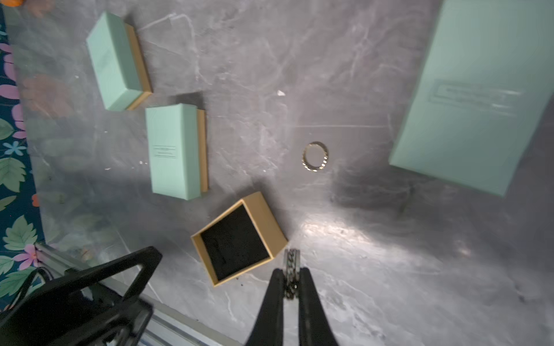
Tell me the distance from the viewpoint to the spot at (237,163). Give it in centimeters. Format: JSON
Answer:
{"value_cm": 17.9}
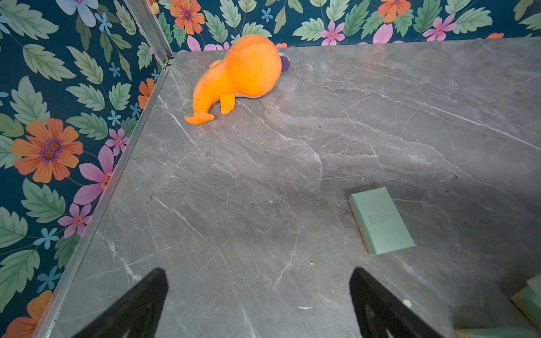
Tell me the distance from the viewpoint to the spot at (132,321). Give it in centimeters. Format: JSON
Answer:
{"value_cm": 6.5}
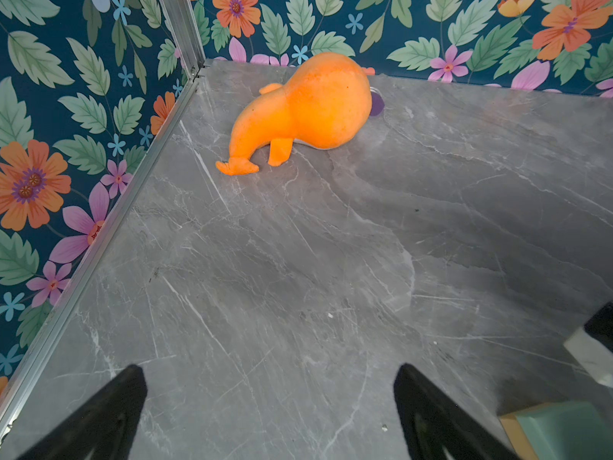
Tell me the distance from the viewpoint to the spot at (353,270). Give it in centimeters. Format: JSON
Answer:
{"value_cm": 31.5}
